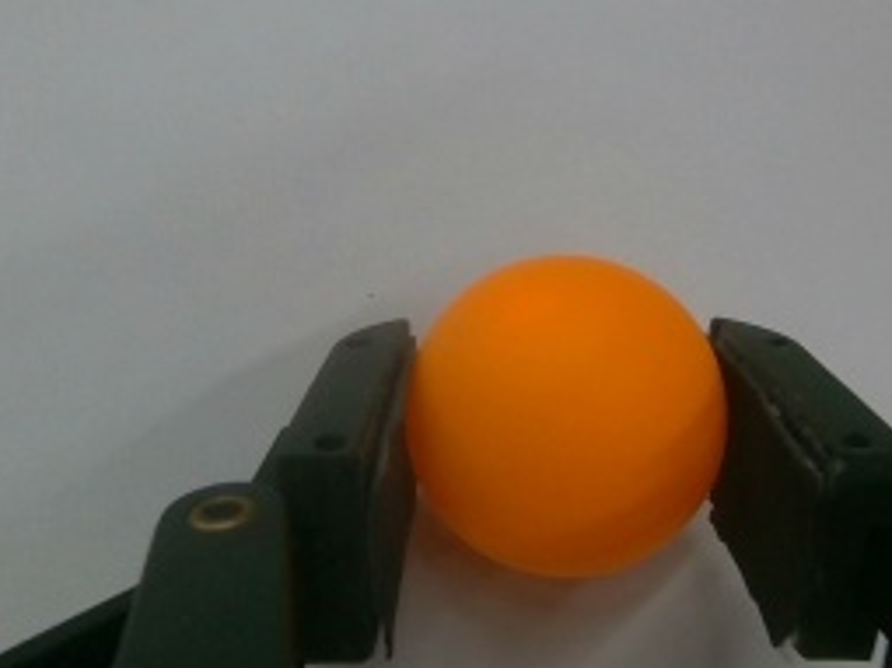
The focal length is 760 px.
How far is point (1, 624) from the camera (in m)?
0.089
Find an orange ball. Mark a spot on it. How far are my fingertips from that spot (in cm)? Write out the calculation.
Where the fingertips would meet: pixel (555, 379), depth ≈ 11.2 cm
Orange ball: pixel (564, 421), depth ≈ 6.9 cm
Ahead = object depth - fingertip depth = 6.9 - 11.2 = -4.3 cm
Right of the fingertips ≈ -0.3 cm
Down from the fingertips ≈ 0.1 cm
Straight-line distance = √(ahead² + right² + down²) = √((-4.3)² + (-0.3)² + 0.1²) = 4.3 cm
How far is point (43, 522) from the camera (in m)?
0.097
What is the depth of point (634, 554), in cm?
7.7
